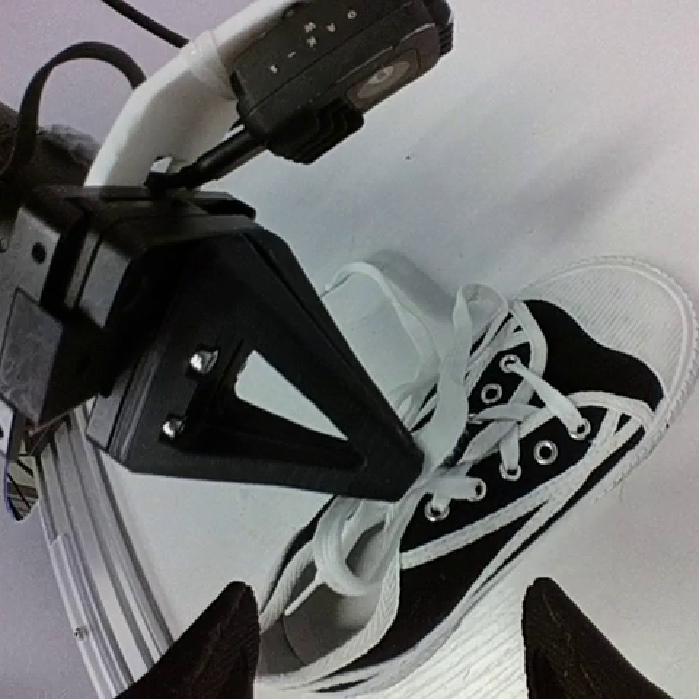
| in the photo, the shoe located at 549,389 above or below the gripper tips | Above. |
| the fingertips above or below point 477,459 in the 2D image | Below. |
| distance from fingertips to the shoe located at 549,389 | 11.0 cm. |
